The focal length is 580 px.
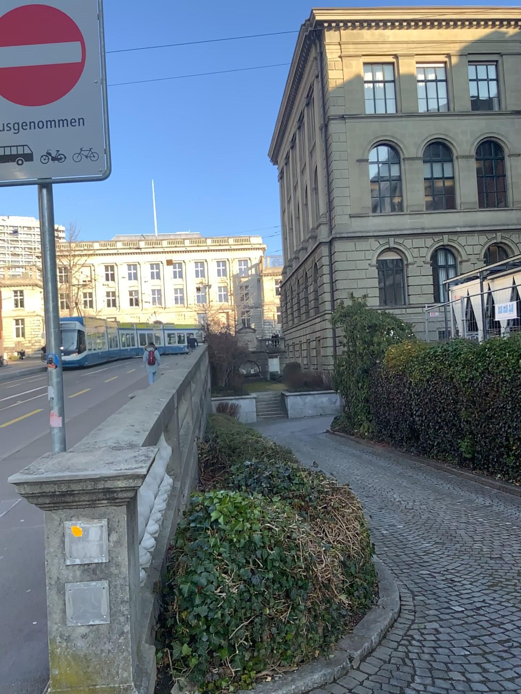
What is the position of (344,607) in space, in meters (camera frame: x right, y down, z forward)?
(0.53, 1.67, 3.61)

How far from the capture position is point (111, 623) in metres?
2.32

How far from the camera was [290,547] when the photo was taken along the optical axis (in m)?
3.13

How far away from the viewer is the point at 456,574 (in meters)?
4.84

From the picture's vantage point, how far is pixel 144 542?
2562mm

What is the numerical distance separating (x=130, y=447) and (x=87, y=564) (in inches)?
21.2

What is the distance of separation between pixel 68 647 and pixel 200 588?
0.69m

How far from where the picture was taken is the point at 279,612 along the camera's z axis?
9.80ft

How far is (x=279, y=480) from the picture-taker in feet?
15.1

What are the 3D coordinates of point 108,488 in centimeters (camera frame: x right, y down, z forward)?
(-60, 59, 230)

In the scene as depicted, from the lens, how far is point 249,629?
2.88 metres

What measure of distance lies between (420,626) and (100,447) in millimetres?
2587

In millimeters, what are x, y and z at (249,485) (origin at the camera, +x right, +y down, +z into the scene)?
(-78, 1167, 4629)

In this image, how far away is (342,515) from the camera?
4324 mm

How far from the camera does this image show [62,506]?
231 cm
